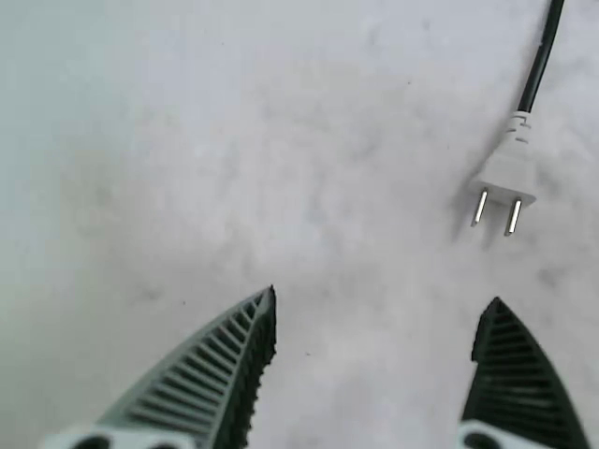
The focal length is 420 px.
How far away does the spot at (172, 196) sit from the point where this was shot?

0.170 metres.

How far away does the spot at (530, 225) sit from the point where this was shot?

0.151 metres.

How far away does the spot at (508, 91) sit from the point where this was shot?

0.159 metres.

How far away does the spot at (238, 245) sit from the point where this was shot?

0.163 metres.

